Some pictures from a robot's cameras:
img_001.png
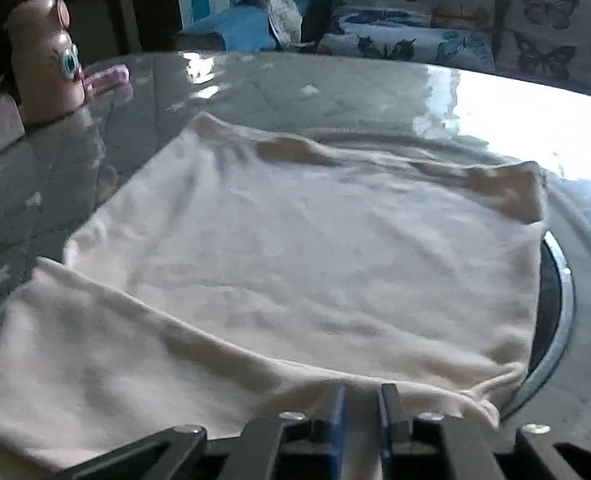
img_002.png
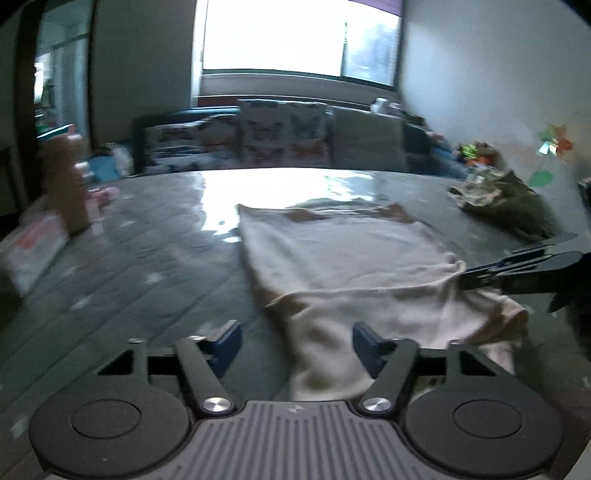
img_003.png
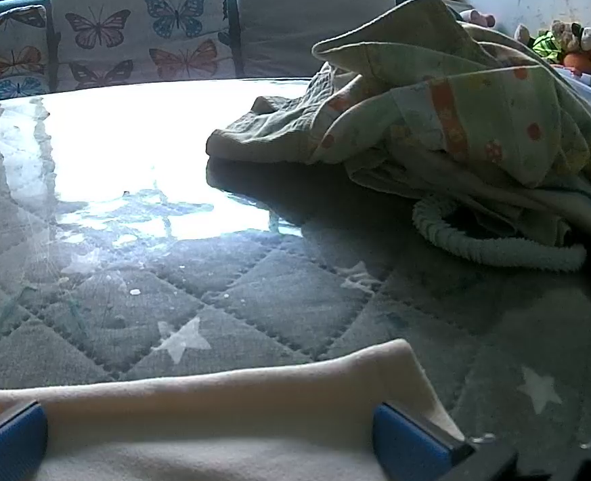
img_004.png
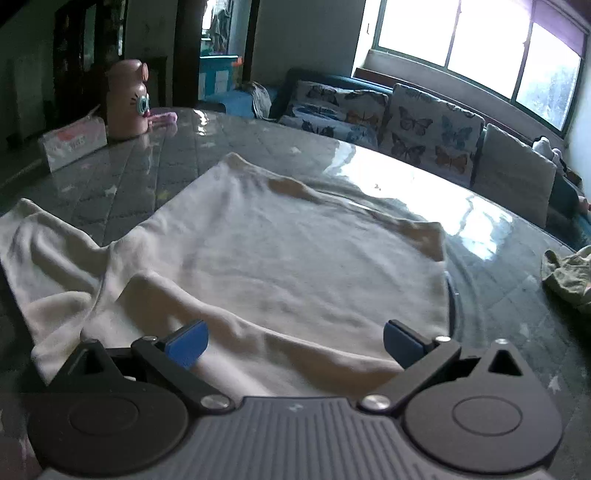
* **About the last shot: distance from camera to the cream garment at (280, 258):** 9.3 inches
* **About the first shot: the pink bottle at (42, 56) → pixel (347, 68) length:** 14.5 inches
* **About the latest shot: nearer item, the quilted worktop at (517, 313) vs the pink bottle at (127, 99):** the quilted worktop
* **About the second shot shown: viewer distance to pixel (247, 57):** 82.0 inches
